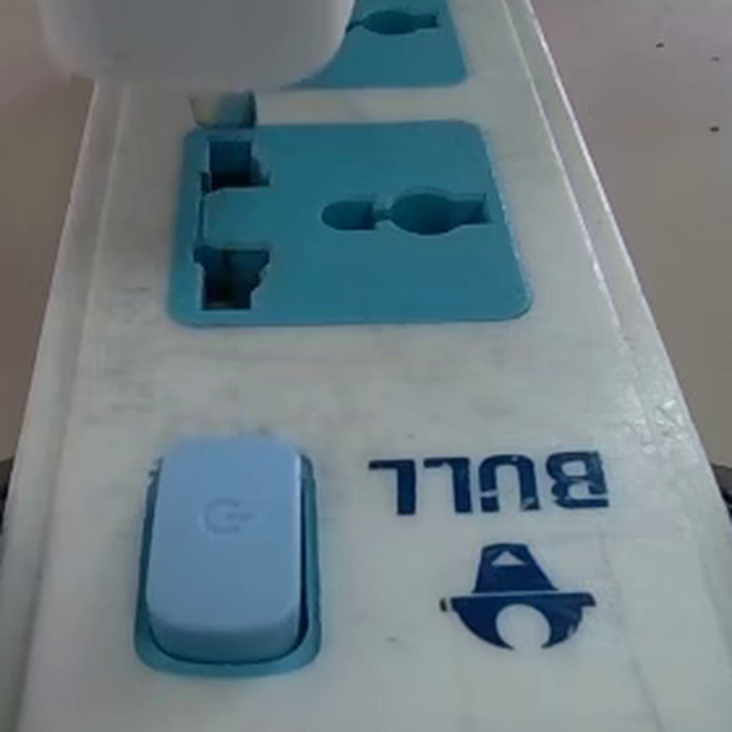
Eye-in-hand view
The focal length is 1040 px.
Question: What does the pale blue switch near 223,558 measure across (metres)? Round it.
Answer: roughly 0.01 metres

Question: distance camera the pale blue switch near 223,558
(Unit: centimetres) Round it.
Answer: Approximately 7 centimetres.

